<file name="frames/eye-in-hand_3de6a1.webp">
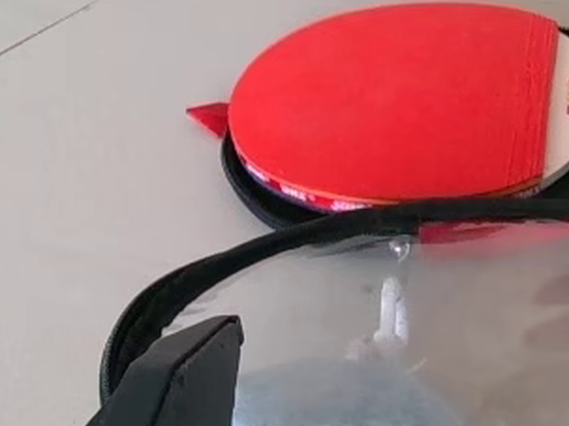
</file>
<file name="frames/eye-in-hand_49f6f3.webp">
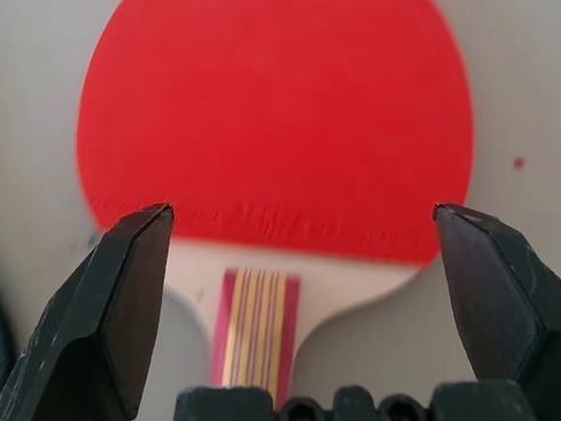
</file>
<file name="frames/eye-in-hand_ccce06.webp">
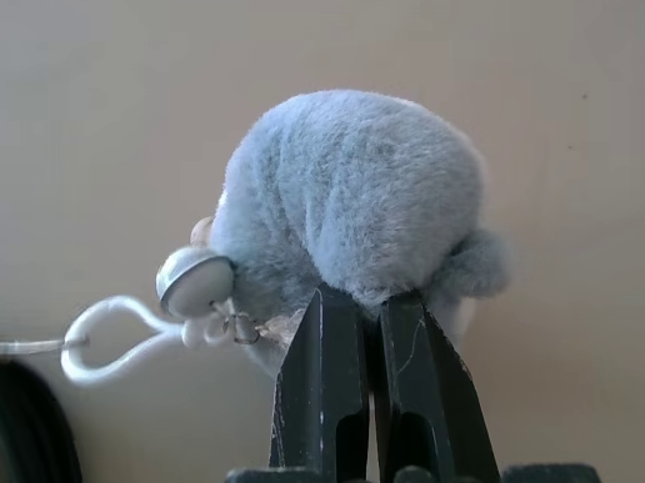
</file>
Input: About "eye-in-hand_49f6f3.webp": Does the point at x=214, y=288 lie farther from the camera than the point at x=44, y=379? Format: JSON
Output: {"answer": true}
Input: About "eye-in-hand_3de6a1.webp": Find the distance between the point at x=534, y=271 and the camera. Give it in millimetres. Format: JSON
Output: {"answer_mm": 257}
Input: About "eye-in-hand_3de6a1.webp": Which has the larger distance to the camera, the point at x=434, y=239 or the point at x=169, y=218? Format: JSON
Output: {"answer": "point at x=169, y=218"}
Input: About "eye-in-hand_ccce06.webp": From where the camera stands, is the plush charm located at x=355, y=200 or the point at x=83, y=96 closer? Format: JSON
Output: {"answer": "plush charm located at x=355, y=200"}
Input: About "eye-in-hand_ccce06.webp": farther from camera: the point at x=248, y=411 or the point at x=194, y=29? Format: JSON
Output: {"answer": "point at x=194, y=29"}
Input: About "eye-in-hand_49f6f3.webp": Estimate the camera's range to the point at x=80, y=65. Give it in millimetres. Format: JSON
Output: {"answer_mm": 188}
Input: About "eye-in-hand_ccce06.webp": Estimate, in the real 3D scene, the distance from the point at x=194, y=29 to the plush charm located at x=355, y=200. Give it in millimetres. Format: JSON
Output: {"answer_mm": 171}
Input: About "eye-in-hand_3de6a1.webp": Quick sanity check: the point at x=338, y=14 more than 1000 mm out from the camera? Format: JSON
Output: {"answer": false}
